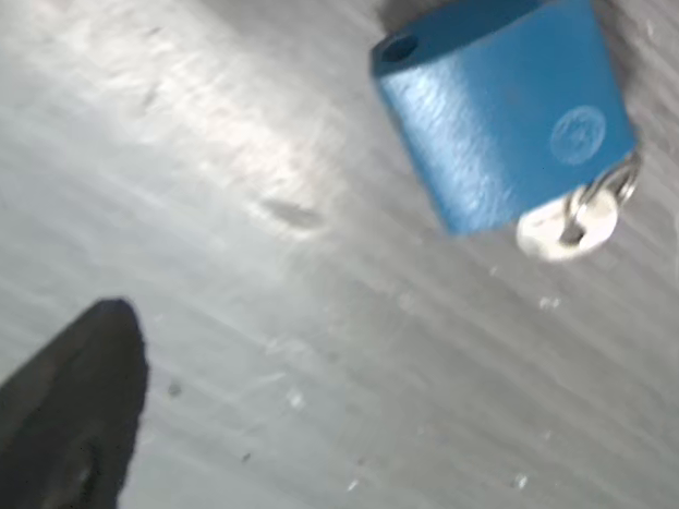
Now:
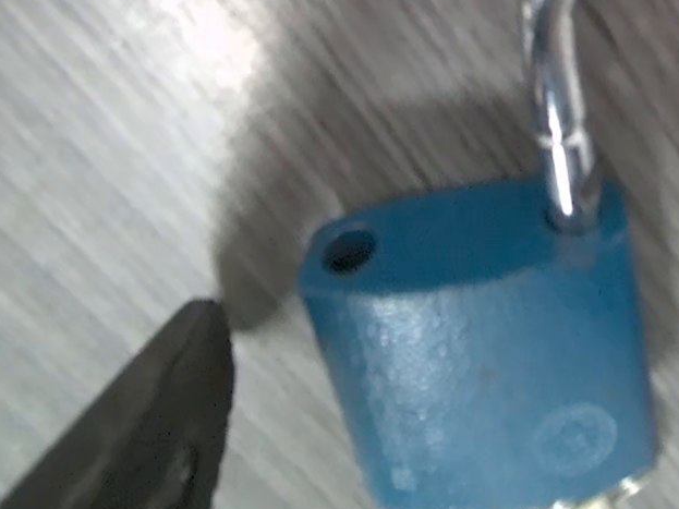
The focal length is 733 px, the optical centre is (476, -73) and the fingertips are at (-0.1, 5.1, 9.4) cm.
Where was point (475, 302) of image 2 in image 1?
[491, 47]
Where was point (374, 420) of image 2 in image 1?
[439, 165]
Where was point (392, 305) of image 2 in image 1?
[435, 70]
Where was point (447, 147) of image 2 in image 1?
out of view
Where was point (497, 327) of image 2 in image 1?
[508, 62]
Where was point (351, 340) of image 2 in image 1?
[413, 109]
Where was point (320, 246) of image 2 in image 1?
[378, 56]
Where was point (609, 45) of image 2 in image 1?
out of view
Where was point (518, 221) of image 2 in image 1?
out of view
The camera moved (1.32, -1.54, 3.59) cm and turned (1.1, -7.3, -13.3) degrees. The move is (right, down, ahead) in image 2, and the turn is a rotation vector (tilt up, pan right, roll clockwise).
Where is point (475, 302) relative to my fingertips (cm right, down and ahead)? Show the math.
Same point in image 1: (491, 47)
Lens distortion: small
Without the rotation = (491, 47) rotated by (-1.1, 7.3, 13.3) degrees = (554, 74)
Shift in y = 74 − 302 = -228 px
Pixels from centre = 74 − (-73) = 147 px
Depth = (focal length × move down − pixels from centre × move ahead) ÷ shift = (733 × (-1.54) − 147 × 3.59) ÷ (-228) = (-1128.82 − 527.73) ÷ (-228) = -1656.55 ÷ (-228) = 7.3 cm
Right of the camera ≈ 0.0 cm
Down from the camera ≈ 3.5 cm
Offset = (right, down, depth) − fingertips = (0.0, 3.5, 7.3) − (-0.1, 5.1, 9.4) = (0.1, -1.6, -2.1) cm
If I closed now, would that point be between the fingertips? no
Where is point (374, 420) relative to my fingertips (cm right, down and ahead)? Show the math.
Same point in image 1: (439, 165)
Lens distortion: small
Without the rotation = (439, 165) rotated by (-1.1, 7.3, 13.3) degrees = (476, 176)
Shift in y = 176 − 420 = -244 px
Pixels from centre = 176 − (-73) = 249 px
Depth = (focal length × move down − pixels from centre × move ahead) ÷ shift = (733 × (-1.54) − 249 × 3.59) ÷ (-244) = (-1128.82 − 893.91) ÷ (-244) = -2022.73 ÷ (-244) = 8.3 cm
Right of the camera ≈ -1.2 cm
Down from the camera ≈ 5.2 cm
Offset = (right, down, depth) − fingertips = (-1.2, 5.2, 8.3) − (-0.1, 5.1, 9.4) = (-1.1, 0.1, -1.1) cm
If I closed now, would that point be between the fingertips? yes
